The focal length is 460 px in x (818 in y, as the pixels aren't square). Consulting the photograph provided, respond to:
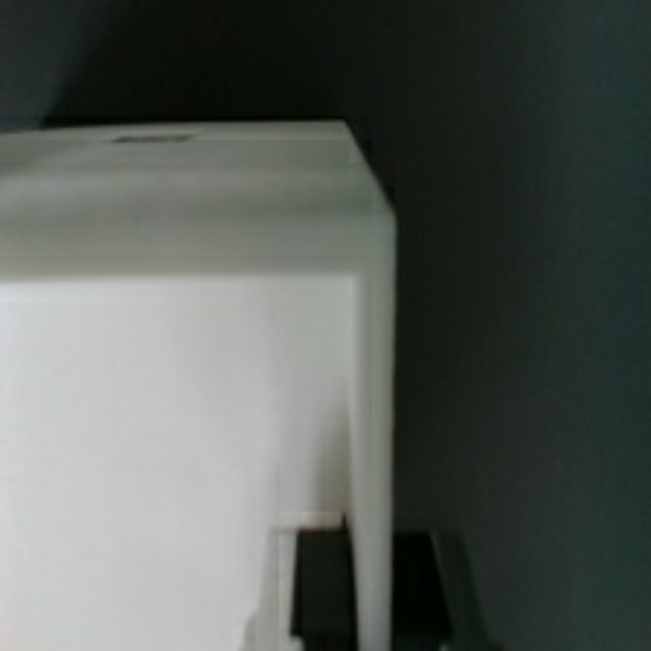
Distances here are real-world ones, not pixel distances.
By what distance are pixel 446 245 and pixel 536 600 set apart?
0.329ft

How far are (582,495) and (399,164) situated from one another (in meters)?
0.11

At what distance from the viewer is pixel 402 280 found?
0.17 metres

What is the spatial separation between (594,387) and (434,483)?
0.222ft

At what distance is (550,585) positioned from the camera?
20.0cm

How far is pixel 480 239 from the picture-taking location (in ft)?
0.57

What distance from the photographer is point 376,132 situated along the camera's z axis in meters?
0.17

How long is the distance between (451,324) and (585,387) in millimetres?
58

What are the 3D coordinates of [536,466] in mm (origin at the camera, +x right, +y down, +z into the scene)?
(85, 34, 191)

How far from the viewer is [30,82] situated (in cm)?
16.0

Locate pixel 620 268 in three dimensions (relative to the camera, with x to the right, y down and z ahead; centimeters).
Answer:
(11.2, -1.1, 17.8)

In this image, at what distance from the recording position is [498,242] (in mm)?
175

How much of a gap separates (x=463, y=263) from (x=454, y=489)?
0.05 meters

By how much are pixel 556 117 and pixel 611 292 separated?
4.6 centimetres

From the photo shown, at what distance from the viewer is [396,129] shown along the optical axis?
0.17 meters

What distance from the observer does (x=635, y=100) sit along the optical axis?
6.60 inches

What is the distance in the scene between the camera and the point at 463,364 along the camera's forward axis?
181 mm

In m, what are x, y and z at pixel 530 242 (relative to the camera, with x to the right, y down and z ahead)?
(0.076, -0.017, 0.175)
